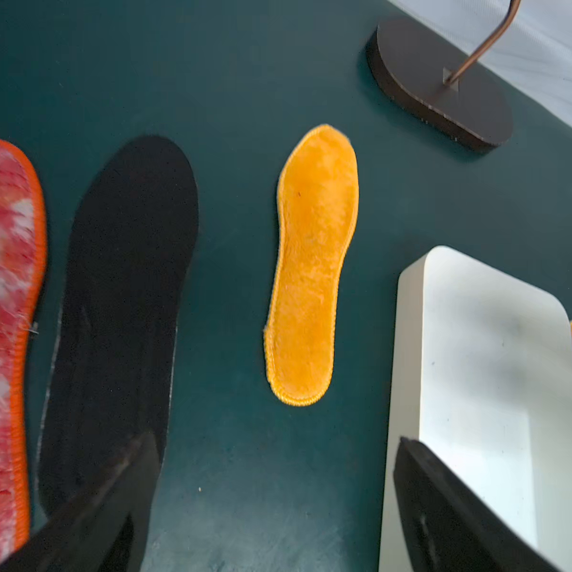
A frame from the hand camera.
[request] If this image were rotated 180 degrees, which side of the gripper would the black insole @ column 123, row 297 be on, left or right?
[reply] right
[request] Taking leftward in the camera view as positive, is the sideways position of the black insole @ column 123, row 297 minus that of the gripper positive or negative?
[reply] positive
